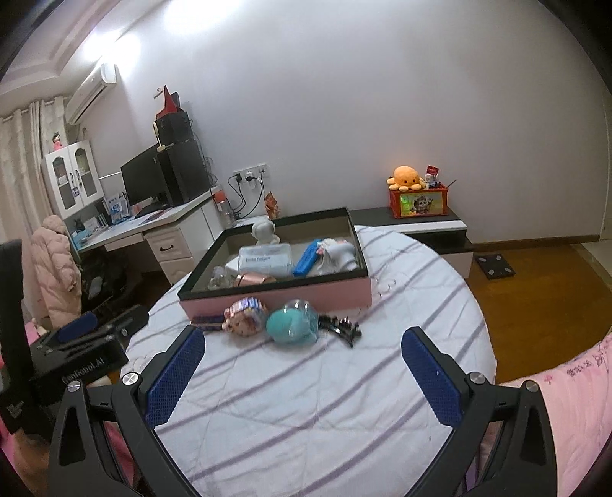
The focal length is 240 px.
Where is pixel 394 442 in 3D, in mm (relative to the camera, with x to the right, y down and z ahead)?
(79, 153, 144)

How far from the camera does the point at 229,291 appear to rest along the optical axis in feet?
1.015

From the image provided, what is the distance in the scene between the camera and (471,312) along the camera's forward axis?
0.780 feet

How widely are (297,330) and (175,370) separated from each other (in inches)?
7.95

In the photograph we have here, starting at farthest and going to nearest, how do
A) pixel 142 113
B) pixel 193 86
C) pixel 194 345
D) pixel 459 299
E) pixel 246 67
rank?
pixel 142 113
pixel 193 86
pixel 246 67
pixel 459 299
pixel 194 345

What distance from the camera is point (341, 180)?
137.8cm

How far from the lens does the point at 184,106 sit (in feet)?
4.021

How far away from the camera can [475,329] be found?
215 millimetres

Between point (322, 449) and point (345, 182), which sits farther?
point (345, 182)

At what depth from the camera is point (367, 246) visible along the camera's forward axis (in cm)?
42.6

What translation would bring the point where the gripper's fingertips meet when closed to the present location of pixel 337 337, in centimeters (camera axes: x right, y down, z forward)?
(4.3, 5.3, 14.1)

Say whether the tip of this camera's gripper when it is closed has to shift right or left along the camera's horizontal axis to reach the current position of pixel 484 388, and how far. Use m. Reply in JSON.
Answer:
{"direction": "right", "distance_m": 0.061}

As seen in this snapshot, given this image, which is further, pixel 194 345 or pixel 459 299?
pixel 459 299

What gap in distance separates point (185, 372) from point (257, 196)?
5.022 feet

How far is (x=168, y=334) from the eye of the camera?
1.079 feet

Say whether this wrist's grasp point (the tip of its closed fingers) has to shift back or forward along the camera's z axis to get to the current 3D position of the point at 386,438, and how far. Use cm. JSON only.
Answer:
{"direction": "forward", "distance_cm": 2.1}

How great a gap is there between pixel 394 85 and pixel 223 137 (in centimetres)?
111.9

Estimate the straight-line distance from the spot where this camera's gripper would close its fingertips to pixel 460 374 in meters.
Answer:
0.086

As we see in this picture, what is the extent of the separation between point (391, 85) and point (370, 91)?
0.442ft

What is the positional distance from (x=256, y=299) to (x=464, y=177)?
5.056 feet

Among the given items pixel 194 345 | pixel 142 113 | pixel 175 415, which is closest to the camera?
pixel 194 345

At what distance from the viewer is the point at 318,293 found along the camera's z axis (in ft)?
0.977

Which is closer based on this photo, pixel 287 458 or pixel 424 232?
pixel 287 458

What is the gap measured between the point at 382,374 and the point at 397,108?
55.32 inches

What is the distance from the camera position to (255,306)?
290 millimetres

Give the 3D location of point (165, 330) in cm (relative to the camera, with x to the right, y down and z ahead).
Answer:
(-22.8, 11.4, 33.8)

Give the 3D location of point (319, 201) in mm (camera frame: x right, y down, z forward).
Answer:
(114, -390, 1471)
